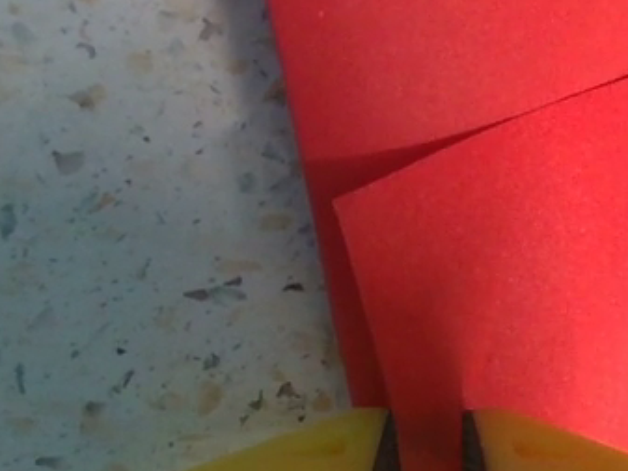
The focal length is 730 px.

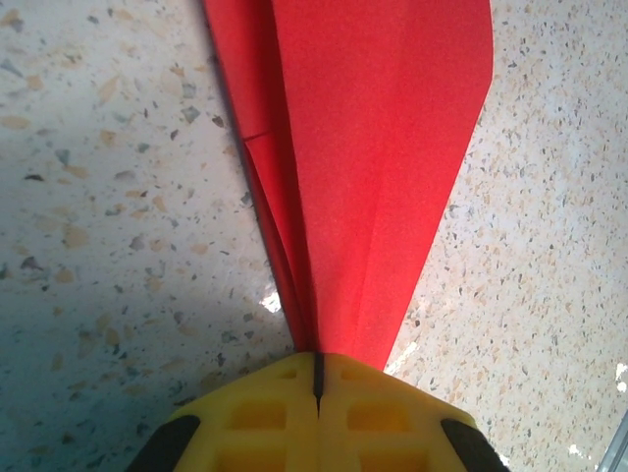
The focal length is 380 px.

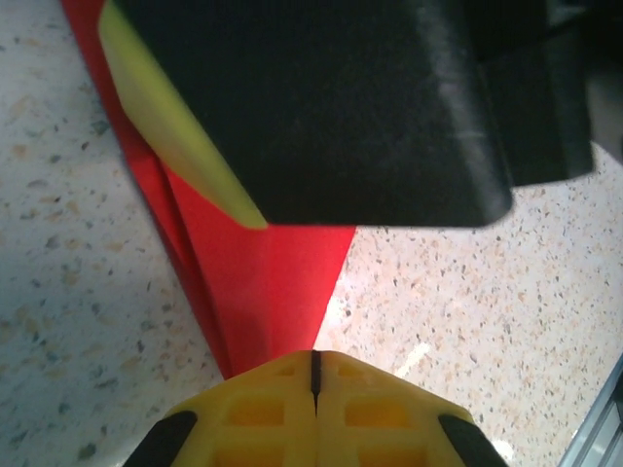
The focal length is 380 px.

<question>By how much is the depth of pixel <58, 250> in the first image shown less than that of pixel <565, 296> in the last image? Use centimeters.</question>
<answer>11.4cm</answer>
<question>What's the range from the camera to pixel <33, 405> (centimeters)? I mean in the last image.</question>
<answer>around 8.0cm</answer>
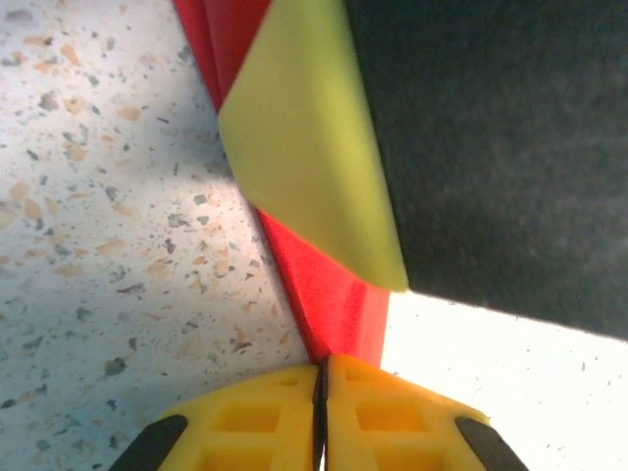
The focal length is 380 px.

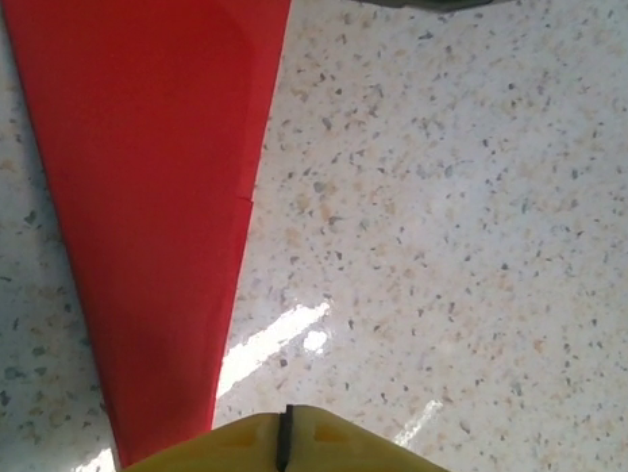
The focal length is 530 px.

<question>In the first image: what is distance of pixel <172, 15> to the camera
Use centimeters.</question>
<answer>around 8.1cm</answer>
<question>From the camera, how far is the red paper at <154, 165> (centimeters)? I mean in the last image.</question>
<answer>around 10.9cm</answer>
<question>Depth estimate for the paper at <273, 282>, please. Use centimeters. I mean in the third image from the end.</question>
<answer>around 10.4cm</answer>
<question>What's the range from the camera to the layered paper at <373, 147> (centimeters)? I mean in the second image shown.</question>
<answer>around 9.2cm</answer>
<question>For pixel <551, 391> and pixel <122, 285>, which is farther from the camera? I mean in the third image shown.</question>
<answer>pixel <551, 391></answer>
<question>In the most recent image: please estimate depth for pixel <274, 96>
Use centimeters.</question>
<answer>around 12.4cm</answer>
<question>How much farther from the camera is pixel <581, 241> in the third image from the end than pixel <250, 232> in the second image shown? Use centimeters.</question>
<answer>12.2cm</answer>
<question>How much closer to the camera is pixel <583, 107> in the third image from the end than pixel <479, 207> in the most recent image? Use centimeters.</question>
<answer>12.0cm</answer>
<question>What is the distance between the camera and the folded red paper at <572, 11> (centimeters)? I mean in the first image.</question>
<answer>around 8.6cm</answer>
